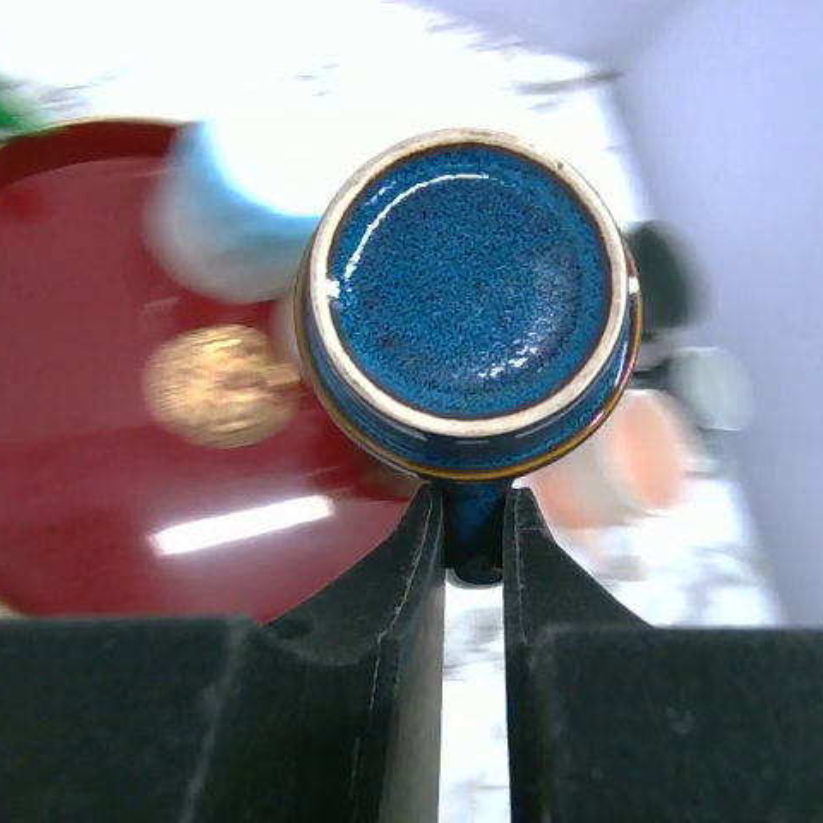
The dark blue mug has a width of 0.054 m.
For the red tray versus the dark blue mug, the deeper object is the red tray.
